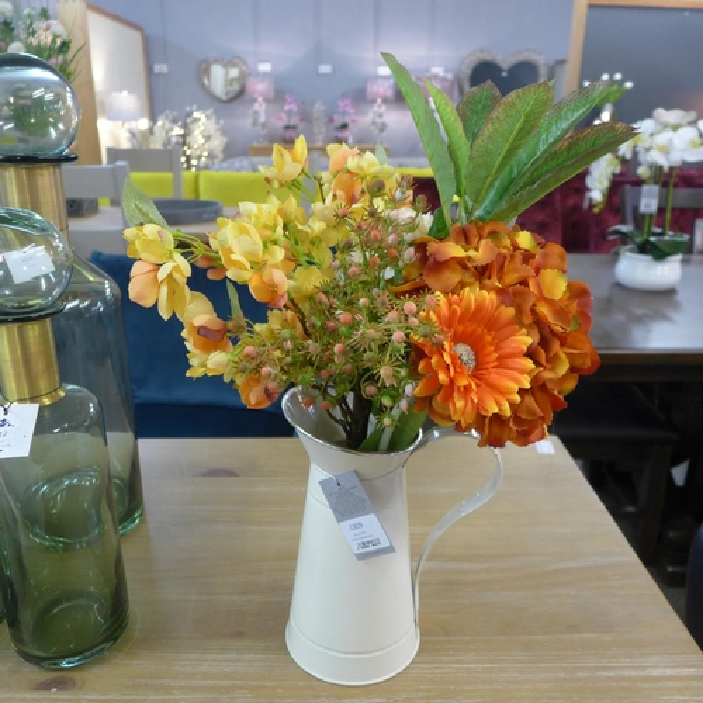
| longest extent of the white ceramic pot at [347, 588] | 9.6 in |
| the artificial flower arrangement at [400, 274] end-to-end length | 17.0 in |
| the small white tag on vase at [356, 516] overall length | 3.2 in |
| line length the small white tag on vase at [356, 516] to the orange hydrangea bloom at [532, 304] | 10.4 in |
| the artificial flower arrangement at [400, 274] depth from viewpoint | 33.1 in |
| object width the orange hydrangea bloom at [532, 304] | 6.5 in |
